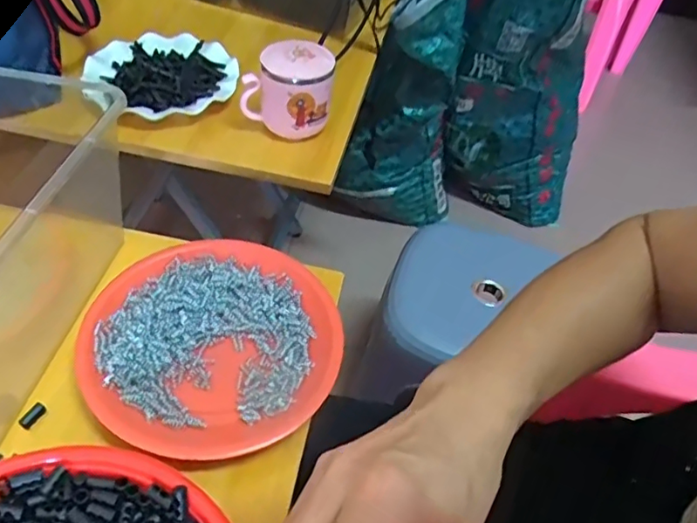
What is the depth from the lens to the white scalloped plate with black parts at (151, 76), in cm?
70.0
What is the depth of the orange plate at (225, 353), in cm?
44.3
